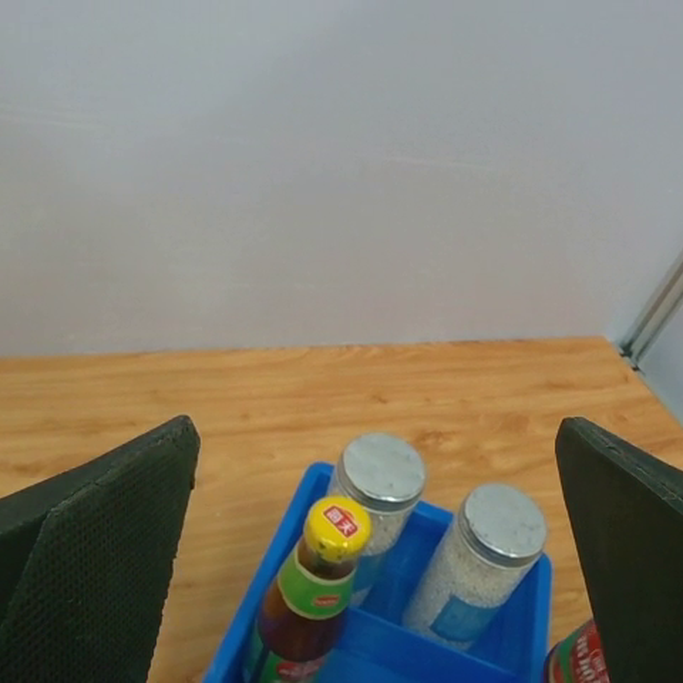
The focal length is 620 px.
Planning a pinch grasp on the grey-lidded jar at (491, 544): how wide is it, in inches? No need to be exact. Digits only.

2

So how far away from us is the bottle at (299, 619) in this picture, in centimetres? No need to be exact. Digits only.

33

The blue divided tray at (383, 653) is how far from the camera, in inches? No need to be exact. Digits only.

17

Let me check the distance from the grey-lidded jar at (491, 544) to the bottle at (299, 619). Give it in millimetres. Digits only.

122

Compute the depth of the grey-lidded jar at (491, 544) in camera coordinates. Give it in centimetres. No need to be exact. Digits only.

37

